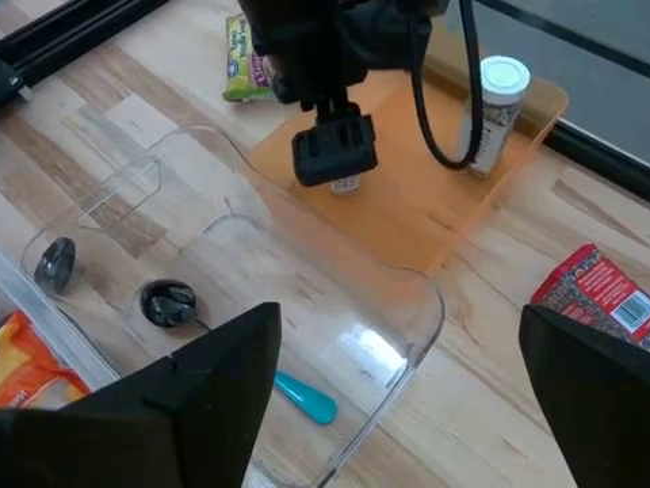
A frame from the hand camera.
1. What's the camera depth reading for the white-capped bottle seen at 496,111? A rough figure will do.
~36 centimetres
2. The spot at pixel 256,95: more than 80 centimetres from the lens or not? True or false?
false
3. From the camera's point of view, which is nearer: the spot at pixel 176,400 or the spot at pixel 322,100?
the spot at pixel 176,400
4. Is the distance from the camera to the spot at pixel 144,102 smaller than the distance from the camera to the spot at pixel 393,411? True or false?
false
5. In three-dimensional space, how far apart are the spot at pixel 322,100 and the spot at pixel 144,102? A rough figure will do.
~31 centimetres
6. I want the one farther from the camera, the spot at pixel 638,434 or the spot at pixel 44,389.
the spot at pixel 44,389
